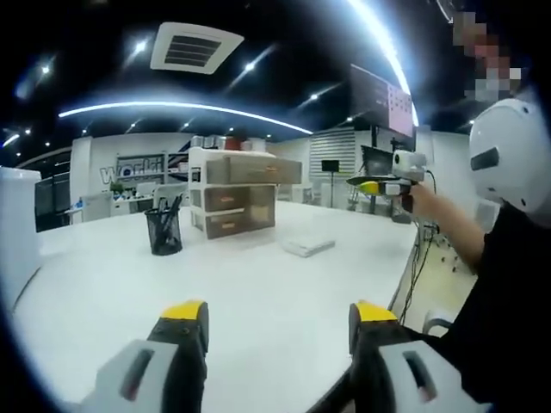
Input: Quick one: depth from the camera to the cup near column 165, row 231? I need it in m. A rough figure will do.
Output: About 0.3 m
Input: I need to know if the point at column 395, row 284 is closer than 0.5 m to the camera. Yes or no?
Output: Yes
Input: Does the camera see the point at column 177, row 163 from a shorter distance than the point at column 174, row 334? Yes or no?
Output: No
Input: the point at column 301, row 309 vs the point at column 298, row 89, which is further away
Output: The point at column 298, row 89
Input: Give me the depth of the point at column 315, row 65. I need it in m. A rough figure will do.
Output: About 2.1 m
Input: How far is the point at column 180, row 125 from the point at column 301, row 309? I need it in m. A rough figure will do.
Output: About 5.5 m
